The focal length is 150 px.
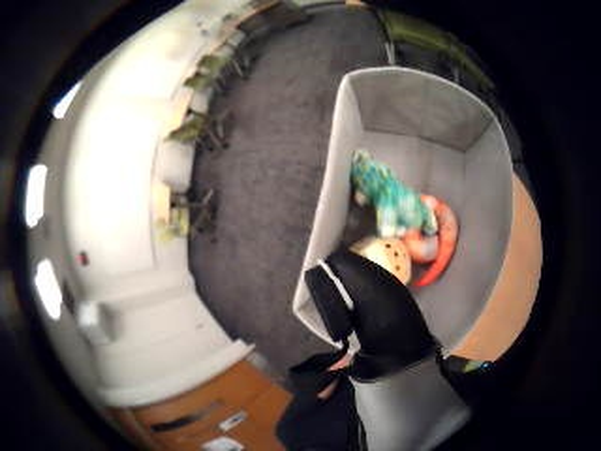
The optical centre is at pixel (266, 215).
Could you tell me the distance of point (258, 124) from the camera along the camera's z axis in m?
1.407

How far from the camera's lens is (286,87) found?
1.162 metres

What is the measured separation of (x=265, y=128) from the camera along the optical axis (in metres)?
1.342

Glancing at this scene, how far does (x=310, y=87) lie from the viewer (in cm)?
100.2

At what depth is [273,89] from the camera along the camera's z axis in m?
1.264
